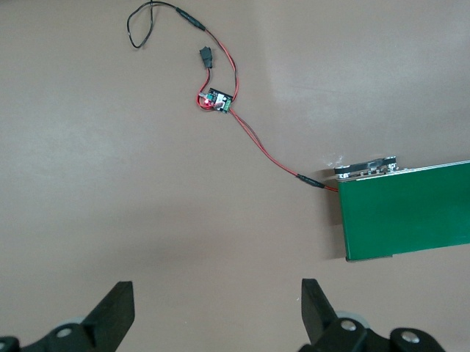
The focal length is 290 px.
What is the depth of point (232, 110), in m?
0.563
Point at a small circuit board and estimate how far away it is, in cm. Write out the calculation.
Position in the image: (217, 99)
Edge pixels: (204, 95), (230, 105)
Size in the image = √((230 - 204)² + (105 - 95)²) = 28 px
Physical size ≈ 5.3 cm
Distance = focal length × physical size / size in the image = 290 × 5.3 / 28 = 54.9 cm
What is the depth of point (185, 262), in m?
0.607
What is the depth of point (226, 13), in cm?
54.1
